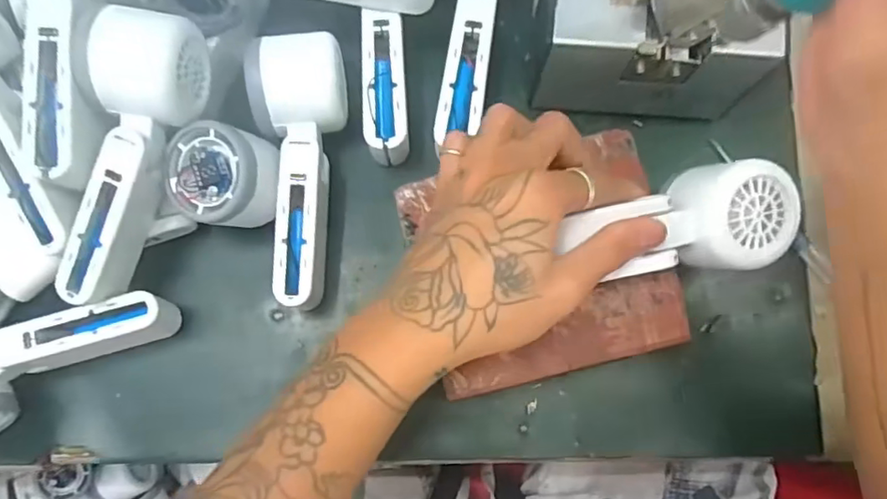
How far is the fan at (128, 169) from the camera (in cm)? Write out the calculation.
Opposite edges: (150, 10), (112, 296)
Actual size: about 16.5 cm
Size in the image = sqrt((150 - 112)^2 + (296 - 10)^2) = 289 px
Focal length: about 580 px
Distance from the camera = focal length * actual size / size in the image = 580 * 16.5 / 289 = 33.1 cm
